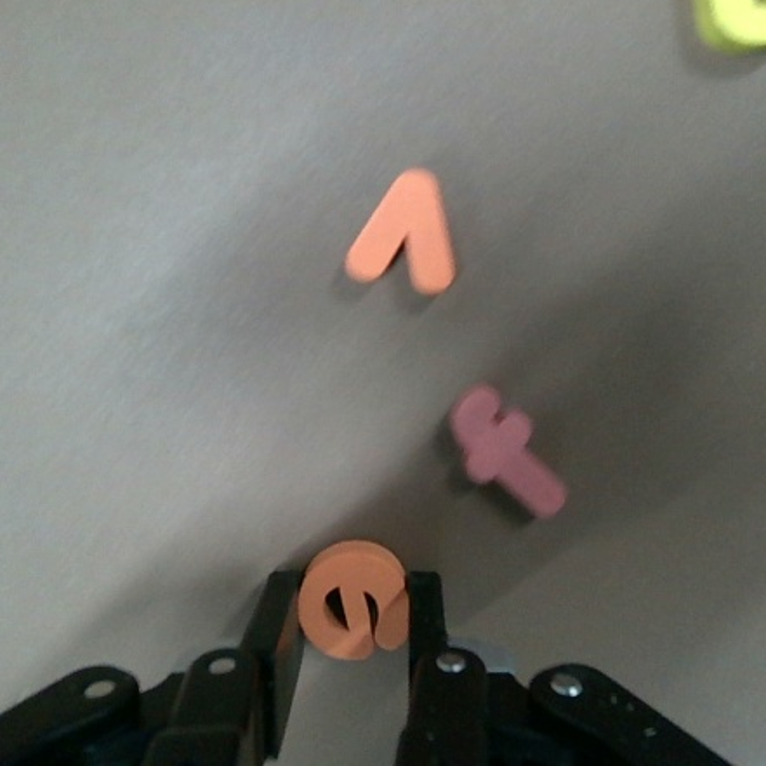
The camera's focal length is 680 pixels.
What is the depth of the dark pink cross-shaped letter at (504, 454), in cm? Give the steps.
Physical size ≈ 1.5 cm
Opposite edges: (466, 475), (526, 444)
Size in the image = sqrt((526 - 466)^2 + (475 - 444)^2) = 68 px
Distance = focal length * physical size / size in the image = 680 * 1.5 / 68 = 15.0 cm
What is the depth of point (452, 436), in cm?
15.5
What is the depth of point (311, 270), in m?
0.149
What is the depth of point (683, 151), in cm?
14.9
